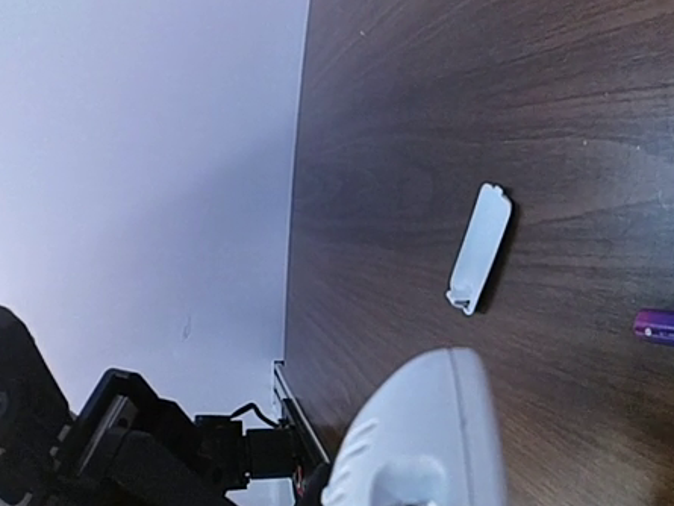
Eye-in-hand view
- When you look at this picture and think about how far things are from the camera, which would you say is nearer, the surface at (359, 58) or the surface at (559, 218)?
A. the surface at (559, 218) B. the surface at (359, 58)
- A
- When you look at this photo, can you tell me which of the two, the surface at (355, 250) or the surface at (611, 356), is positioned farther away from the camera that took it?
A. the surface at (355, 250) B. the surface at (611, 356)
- A
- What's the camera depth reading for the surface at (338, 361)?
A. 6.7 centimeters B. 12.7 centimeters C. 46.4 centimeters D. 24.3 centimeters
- C
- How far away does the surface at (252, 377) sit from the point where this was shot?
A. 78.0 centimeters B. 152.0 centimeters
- A
